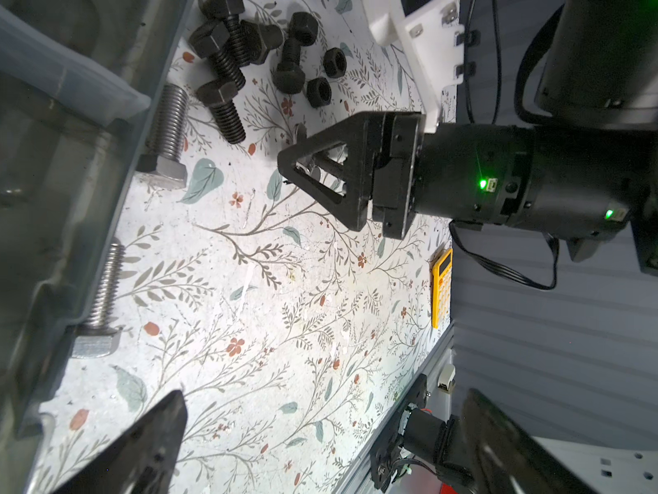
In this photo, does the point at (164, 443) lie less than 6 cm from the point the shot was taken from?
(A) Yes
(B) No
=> B
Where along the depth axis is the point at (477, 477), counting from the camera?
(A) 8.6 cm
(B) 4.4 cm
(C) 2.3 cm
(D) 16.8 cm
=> A
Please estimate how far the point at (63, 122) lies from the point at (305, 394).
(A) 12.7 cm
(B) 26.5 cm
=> B
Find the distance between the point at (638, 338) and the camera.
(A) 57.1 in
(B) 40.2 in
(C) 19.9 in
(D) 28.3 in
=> C
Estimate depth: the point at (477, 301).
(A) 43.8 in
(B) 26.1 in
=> B
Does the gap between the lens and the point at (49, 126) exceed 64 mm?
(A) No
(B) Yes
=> B
